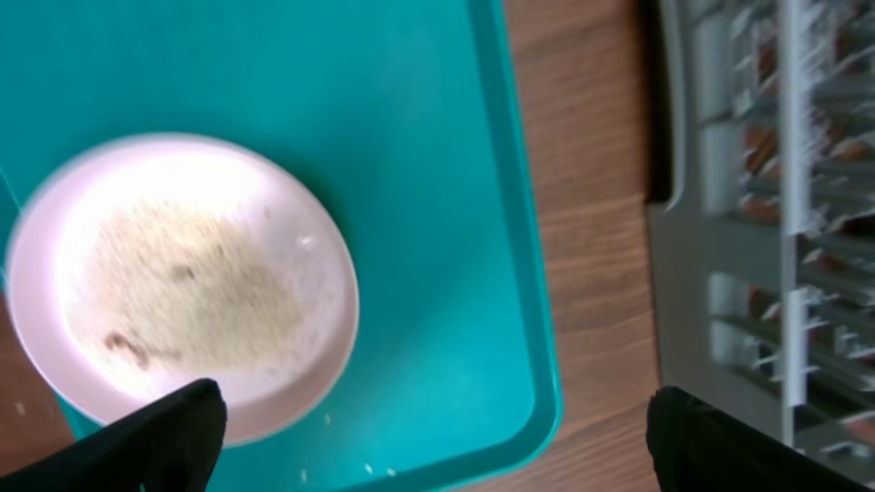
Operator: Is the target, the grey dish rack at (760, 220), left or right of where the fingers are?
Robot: Right
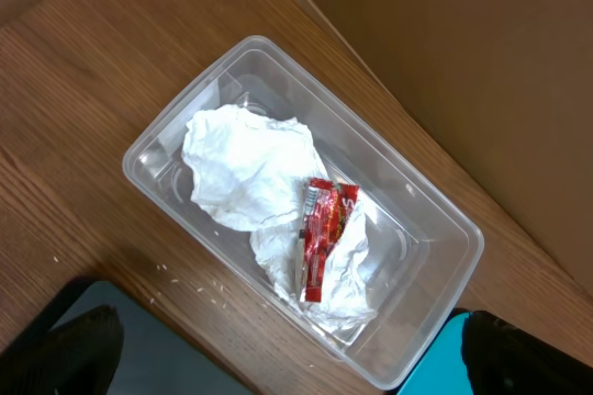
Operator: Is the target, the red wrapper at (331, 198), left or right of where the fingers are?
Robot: Right
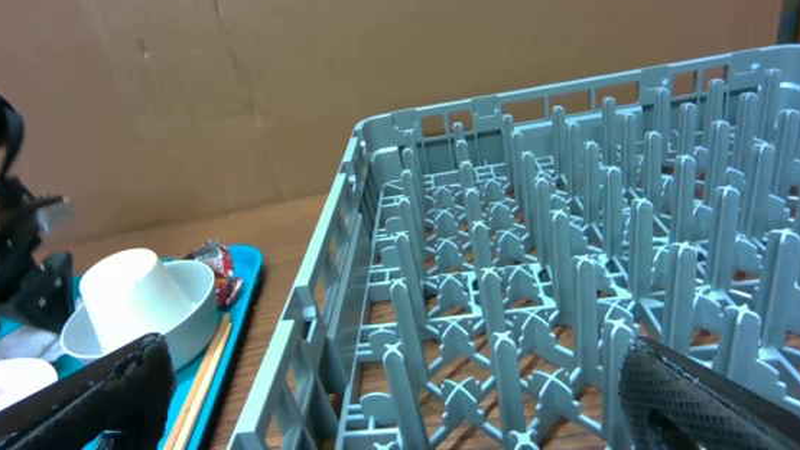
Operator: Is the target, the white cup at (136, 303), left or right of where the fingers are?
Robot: Left
